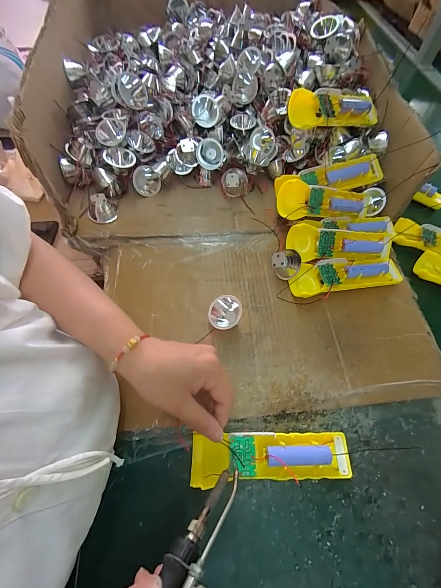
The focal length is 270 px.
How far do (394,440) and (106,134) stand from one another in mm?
532

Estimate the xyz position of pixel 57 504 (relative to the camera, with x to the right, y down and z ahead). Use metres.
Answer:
(-0.110, 0.143, 0.180)

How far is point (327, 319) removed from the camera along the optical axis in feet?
1.132

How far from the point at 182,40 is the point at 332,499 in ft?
2.331

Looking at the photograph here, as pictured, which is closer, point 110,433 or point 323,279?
point 110,433

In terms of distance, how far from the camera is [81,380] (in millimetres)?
227

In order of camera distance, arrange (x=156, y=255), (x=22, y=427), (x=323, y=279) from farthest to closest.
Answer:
1. (x=156, y=255)
2. (x=323, y=279)
3. (x=22, y=427)

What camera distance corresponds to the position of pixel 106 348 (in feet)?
0.781

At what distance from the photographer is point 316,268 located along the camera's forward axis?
359 millimetres

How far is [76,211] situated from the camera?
407 mm

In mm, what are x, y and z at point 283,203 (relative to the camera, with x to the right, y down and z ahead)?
(91, -125, 374)

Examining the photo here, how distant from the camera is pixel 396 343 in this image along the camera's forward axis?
32.0 centimetres

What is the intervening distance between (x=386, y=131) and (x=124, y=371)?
1.583ft

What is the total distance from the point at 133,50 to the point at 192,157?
0.761 ft

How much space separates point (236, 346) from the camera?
331mm

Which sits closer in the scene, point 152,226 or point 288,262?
point 288,262

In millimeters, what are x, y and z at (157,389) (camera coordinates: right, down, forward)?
(-54, 85, 231)

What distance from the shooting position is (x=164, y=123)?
444 millimetres

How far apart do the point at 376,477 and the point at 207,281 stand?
0.302 metres

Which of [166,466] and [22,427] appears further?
[166,466]

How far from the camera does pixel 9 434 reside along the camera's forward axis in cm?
16.4

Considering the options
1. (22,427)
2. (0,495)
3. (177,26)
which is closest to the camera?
(0,495)

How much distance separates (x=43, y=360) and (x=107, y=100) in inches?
15.50
